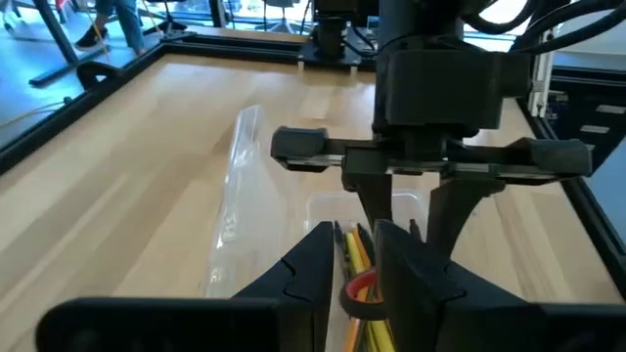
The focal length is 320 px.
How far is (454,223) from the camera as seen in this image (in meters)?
0.20

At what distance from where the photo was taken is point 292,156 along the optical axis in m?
0.20

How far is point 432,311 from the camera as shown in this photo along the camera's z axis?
6.0 cm

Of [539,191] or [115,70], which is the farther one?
[115,70]

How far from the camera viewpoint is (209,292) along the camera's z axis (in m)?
0.30

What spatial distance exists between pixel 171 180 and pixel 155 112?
0.18 metres

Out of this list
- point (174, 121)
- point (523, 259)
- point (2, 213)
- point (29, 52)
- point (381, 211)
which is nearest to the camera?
point (381, 211)

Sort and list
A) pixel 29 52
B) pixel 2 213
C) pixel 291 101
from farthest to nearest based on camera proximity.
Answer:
pixel 29 52 → pixel 291 101 → pixel 2 213

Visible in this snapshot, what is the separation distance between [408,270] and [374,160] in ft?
0.43

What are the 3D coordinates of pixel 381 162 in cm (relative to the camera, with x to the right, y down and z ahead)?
(4.1, -1.0, 19.7)

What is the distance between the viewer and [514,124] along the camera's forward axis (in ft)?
1.73

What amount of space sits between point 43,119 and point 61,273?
29.2 centimetres

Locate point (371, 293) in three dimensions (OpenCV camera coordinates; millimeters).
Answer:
(36, 75, 208)

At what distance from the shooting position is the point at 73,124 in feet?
1.65

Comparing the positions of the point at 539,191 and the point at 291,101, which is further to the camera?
the point at 291,101

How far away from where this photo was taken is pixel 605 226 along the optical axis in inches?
14.03

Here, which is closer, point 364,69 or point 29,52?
point 364,69

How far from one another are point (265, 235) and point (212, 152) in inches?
6.85

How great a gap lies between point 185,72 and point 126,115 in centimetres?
17.5

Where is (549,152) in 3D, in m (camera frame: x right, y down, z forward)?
(0.135, -0.016, 0.182)

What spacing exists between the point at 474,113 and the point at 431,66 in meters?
0.03

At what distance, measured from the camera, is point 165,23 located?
3.12 meters

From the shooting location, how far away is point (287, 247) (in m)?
0.34
